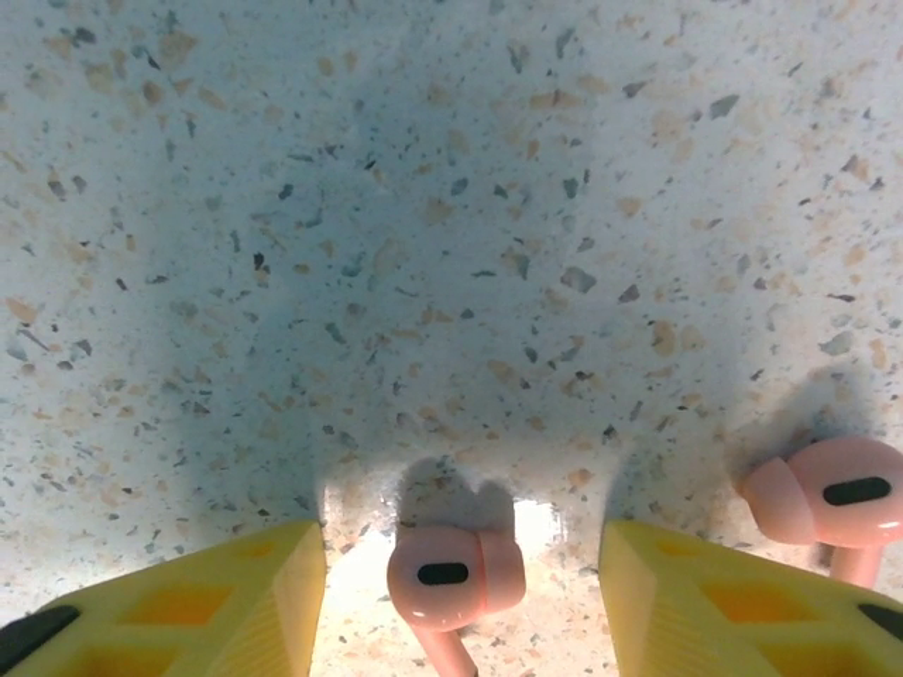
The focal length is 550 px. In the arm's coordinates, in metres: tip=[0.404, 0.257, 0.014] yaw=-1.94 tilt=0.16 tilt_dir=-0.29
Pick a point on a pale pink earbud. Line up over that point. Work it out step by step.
Pale pink earbud: pixel (455, 576)
Going straight down, the gripper lands at: (461, 549)
Error right in the image ≈ -0.001 m
Error up in the image ≈ 0.004 m
Image right, in the arm's axes = (cos(yaw), sin(yaw)) = (cos(-1.94), sin(-1.94)) = (-0.361, -0.933)
Image up, in the arm's axes = (-sin(yaw), cos(yaw)) = (0.933, -0.361)
Move = error right * image right + error up * image up = -0.001 * (-0.361, -0.933) + 0.004 * (0.933, -0.361) = (0.004, -0.001) m
New position = tip + move = (0.404, 0.257) + (0.004, -0.001) = (0.408, 0.256) m
Length of the move = sqrt(0.004^2 + (-0.001)^2) = 0.004 m
Lined up already (within 0.02 m)? 0.004 < 0.02, so yes
